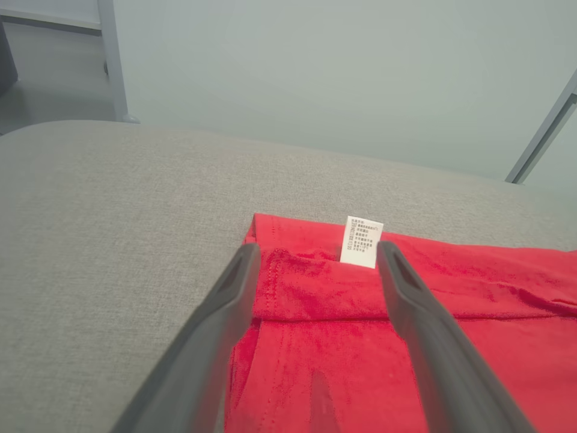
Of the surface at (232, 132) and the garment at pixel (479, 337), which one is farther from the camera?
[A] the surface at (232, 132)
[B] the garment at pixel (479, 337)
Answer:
A
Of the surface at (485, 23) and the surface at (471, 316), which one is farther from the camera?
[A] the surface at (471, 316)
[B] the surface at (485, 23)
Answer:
B
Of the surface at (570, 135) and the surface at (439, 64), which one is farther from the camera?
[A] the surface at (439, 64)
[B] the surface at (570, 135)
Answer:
B
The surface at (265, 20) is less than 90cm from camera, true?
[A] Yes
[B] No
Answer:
A
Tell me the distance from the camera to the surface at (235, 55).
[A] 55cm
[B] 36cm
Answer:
A
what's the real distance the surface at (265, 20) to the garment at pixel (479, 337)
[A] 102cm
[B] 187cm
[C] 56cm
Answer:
C
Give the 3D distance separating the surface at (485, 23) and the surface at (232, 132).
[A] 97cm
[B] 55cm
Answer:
B
